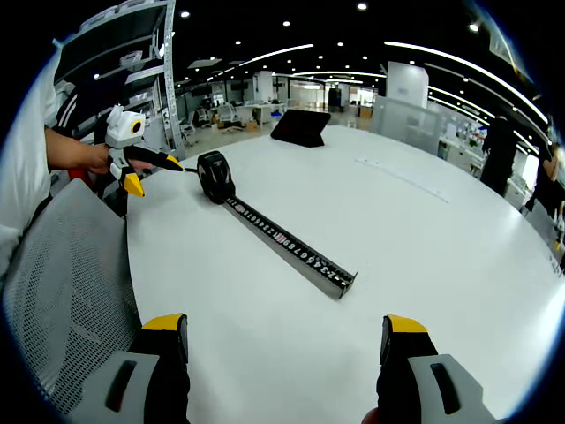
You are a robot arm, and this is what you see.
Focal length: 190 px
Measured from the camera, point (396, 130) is 0.86 m away.
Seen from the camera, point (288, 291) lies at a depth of 0.18 m.
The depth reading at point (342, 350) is 0.13 m.
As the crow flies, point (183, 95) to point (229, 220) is 6.12 m.
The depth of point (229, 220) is 0.27 m.
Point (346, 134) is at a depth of 0.71 m.
